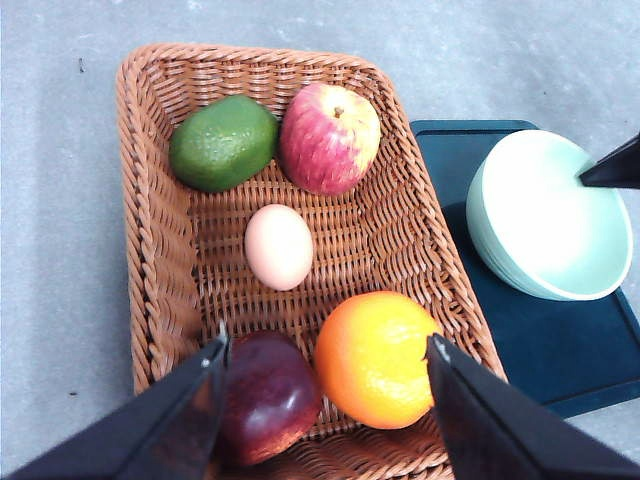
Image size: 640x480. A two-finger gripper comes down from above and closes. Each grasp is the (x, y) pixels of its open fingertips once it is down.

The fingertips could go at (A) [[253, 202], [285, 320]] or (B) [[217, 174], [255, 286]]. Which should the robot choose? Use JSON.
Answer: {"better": "A", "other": "finger_hits_object"}

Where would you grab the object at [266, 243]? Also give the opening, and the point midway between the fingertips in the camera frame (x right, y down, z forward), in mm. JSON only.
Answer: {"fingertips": [[227, 263], [318, 251]], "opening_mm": 64, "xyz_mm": [-40, 12, 310]}

